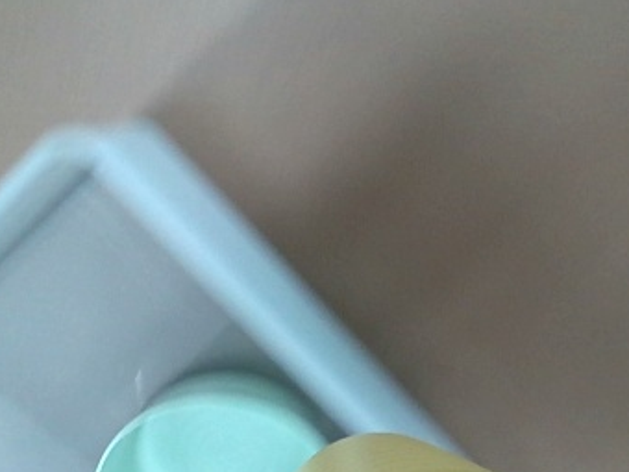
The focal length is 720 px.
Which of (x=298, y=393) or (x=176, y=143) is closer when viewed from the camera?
(x=176, y=143)

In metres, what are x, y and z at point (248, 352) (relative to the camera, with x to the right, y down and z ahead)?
(-0.033, 0.059, 0.360)

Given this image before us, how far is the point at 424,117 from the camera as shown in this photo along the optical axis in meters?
0.327

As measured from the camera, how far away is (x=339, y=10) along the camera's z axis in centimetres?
31.3

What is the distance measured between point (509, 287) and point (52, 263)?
222 mm

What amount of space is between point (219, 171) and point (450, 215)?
10.9 cm

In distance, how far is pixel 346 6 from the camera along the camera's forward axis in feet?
1.027

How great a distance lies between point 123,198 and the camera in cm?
33.4

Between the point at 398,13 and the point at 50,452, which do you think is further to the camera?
the point at 50,452

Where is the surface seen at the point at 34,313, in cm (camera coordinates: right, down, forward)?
(-13.9, 3.8, 35.0)

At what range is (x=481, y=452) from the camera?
381mm

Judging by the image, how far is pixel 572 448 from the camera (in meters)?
0.382

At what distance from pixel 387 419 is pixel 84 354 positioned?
6.17 inches

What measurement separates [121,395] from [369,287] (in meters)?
0.140

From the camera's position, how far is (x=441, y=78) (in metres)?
0.322

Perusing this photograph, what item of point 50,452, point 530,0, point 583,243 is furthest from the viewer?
point 50,452

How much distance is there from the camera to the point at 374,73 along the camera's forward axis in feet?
1.054

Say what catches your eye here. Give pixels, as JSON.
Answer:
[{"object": "clear bin", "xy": [248, 280]}]
